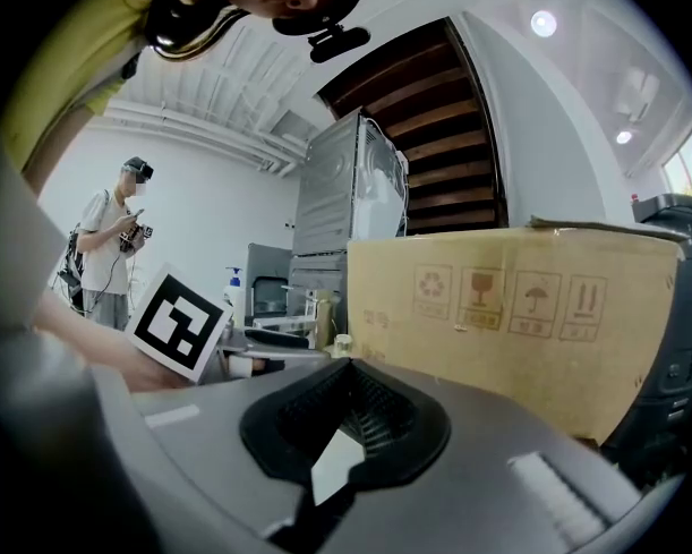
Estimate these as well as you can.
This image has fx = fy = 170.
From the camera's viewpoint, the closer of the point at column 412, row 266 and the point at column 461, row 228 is the point at column 412, row 266.
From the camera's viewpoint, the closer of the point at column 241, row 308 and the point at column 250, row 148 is the point at column 241, row 308.
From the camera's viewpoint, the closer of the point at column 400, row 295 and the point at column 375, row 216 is the point at column 400, row 295.
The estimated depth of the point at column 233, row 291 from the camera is 44.0 centimetres.
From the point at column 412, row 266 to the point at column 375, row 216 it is 55.8 centimetres.
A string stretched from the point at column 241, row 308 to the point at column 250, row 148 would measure 211.7 centimetres.
